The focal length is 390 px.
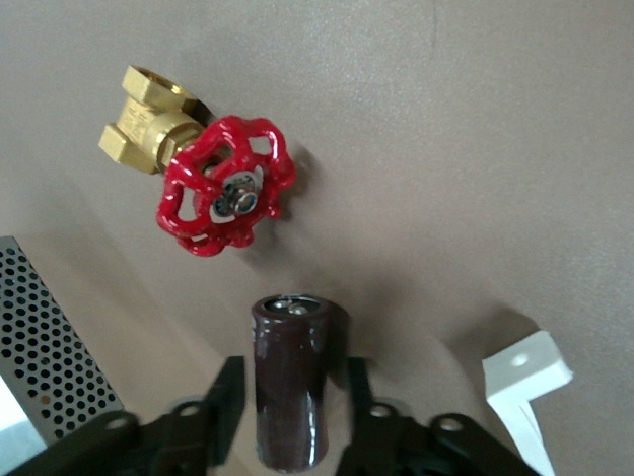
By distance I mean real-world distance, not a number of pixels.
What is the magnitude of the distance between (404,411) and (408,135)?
109mm

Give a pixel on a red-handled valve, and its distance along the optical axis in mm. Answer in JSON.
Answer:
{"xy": [225, 183], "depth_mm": 120}

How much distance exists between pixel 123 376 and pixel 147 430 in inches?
3.82

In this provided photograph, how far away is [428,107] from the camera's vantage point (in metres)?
0.14

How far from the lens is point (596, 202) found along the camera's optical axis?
0.13m

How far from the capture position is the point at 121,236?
0.18 metres

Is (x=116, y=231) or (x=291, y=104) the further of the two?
(x=116, y=231)

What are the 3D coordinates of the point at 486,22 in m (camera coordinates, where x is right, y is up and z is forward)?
(0.055, 0.070, 0.128)

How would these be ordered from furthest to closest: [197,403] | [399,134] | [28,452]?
[28,452] → [399,134] → [197,403]

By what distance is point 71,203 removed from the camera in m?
0.19

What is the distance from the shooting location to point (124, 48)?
0.17m

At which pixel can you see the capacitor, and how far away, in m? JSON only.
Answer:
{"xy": [290, 380], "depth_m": 0.138}

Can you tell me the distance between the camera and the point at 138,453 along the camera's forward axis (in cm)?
10.4

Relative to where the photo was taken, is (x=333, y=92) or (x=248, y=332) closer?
(x=333, y=92)

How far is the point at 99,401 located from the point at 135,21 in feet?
0.58

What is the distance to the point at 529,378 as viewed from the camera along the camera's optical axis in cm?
11.8

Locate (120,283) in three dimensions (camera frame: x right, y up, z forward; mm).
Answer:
(-95, -22, 188)

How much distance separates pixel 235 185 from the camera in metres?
0.12

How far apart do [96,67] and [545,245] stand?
195 millimetres
